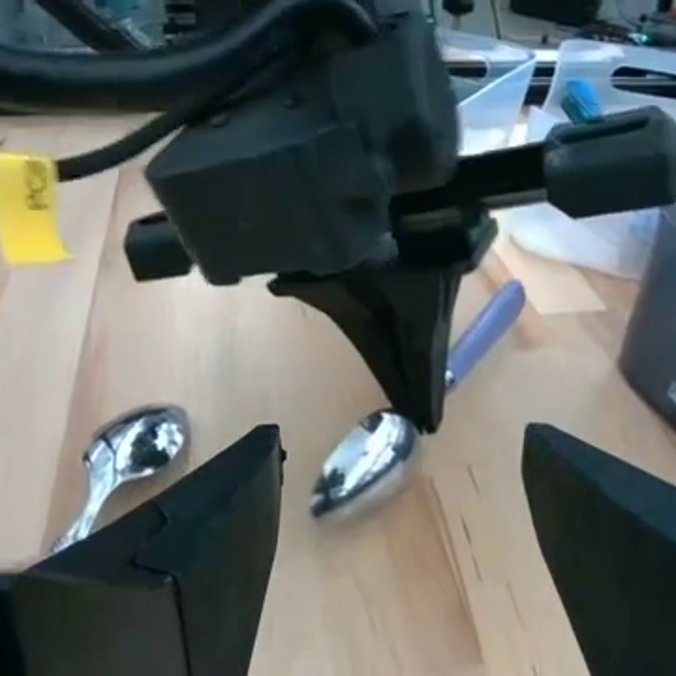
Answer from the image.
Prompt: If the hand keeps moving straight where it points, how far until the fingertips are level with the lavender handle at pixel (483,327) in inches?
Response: The gripper's remaining advance to be level with the lavender handle at pixel (483,327) is 6.9 inches.

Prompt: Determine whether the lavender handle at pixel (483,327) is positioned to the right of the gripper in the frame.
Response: yes

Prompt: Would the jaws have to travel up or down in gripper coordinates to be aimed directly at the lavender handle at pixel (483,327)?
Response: In the gripper's frame, the vertical direction toward the lavender handle at pixel (483,327) is down.

